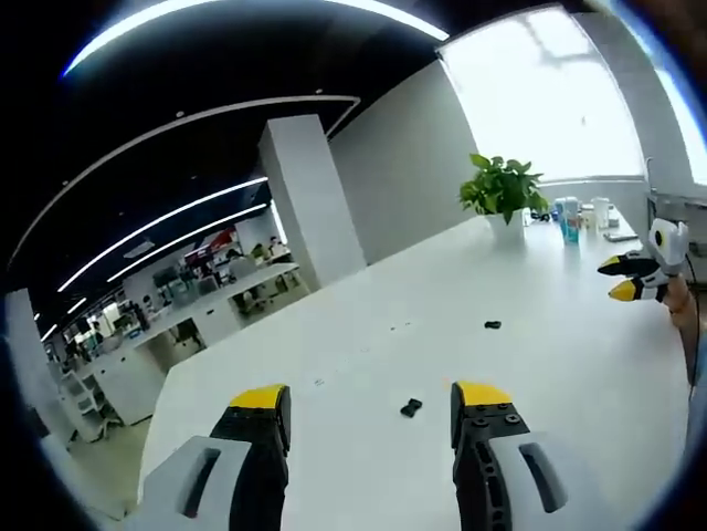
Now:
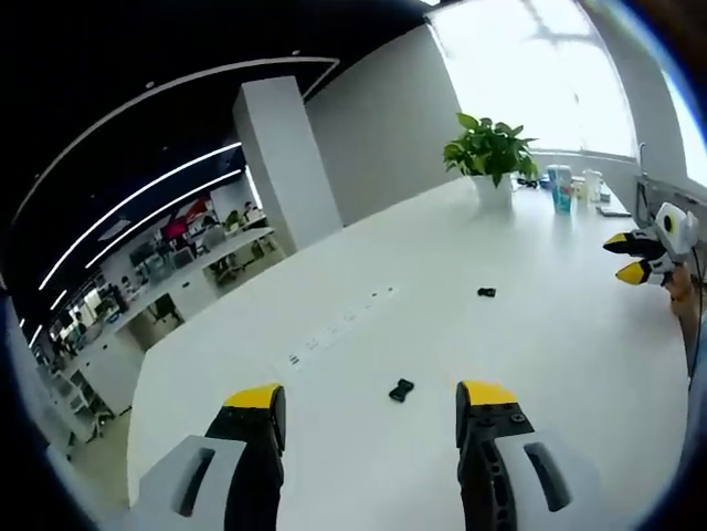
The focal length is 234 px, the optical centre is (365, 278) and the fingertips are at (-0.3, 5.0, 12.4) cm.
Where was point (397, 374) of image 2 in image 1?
[407, 395]
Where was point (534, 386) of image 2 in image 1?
[537, 406]
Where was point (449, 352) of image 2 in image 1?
[455, 374]
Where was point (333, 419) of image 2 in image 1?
[345, 433]
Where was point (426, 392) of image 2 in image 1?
[433, 408]
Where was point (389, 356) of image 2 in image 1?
[400, 381]
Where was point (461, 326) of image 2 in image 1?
[467, 355]
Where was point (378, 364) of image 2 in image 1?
[390, 387]
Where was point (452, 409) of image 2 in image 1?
[447, 411]
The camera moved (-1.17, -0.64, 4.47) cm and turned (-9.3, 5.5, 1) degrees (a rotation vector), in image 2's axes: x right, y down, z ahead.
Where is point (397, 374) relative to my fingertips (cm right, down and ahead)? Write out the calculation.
Match in image 1: (407, 395)
Lens distortion: too large to triangulate
Depth ≈ 28.6 cm
Right of the camera ≈ 4.2 cm
Down from the camera ≈ 12.4 cm
Offset = (right, down, depth) - fingertips = (4.2, 12.4, 28.6) - (-0.3, 5.0, 12.4) = (4.5, 7.4, 16.2) cm
Would closing now pinch that exact spot? no
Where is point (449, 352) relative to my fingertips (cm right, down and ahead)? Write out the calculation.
Match in image 1: (455, 374)
Lens distortion: too large to triangulate
Depth ≈ 29.0 cm
Right of the camera ≈ 11.3 cm
Down from the camera ≈ 9.9 cm
Offset = (right, down, depth) - fingertips = (11.3, 9.9, 29.0) - (-0.3, 5.0, 12.4) = (11.6, 4.9, 16.6) cm
Would closing now pinch that exact spot? no
